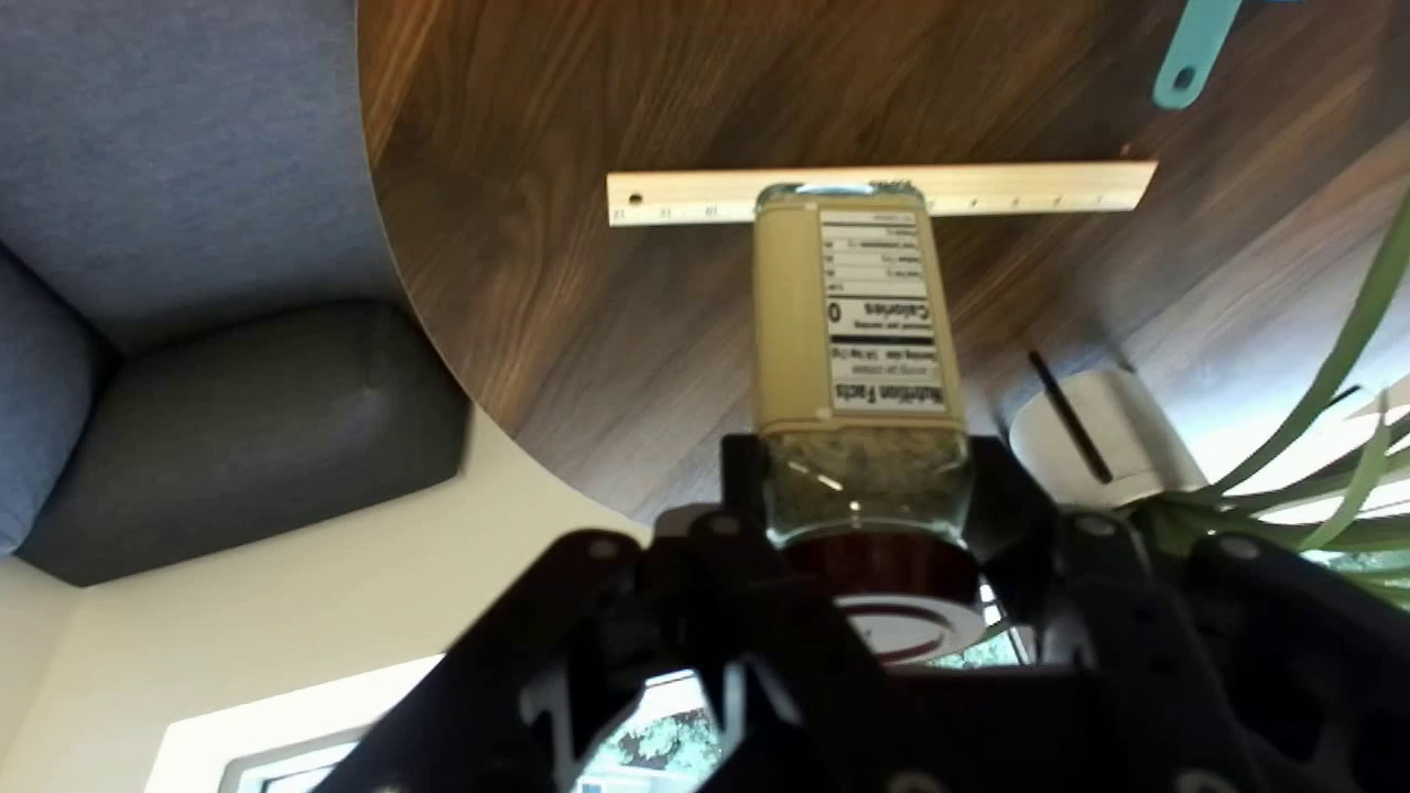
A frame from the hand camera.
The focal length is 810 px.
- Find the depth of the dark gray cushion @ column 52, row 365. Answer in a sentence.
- It's about 111.9 centimetres away.
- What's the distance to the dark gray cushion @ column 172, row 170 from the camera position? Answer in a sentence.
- That's 102.6 centimetres.
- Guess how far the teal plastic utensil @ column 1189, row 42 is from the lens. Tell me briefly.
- About 33.3 centimetres from the camera.
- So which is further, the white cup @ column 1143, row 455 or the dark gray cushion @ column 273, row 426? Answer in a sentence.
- The dark gray cushion is more distant.
